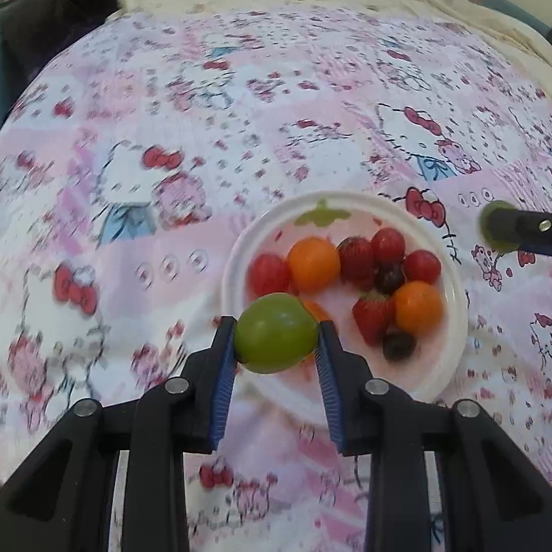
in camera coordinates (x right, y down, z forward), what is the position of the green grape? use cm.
(0.1, 2.9, 10.5)
